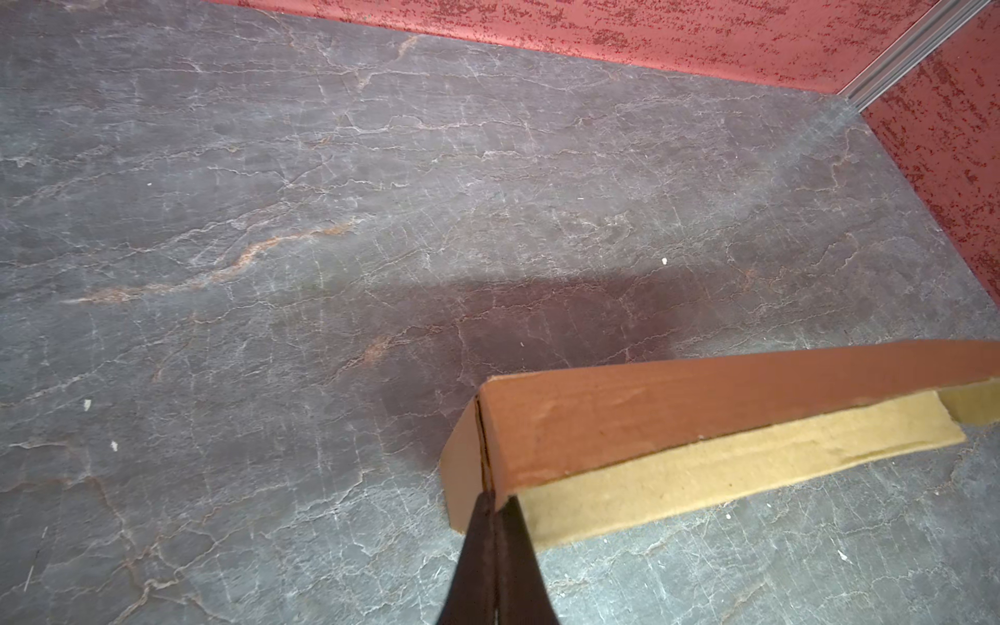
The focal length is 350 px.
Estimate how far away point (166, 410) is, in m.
0.207
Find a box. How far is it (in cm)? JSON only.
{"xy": [620, 446], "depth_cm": 9.9}
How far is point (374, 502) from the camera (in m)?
0.211
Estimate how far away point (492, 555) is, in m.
0.071
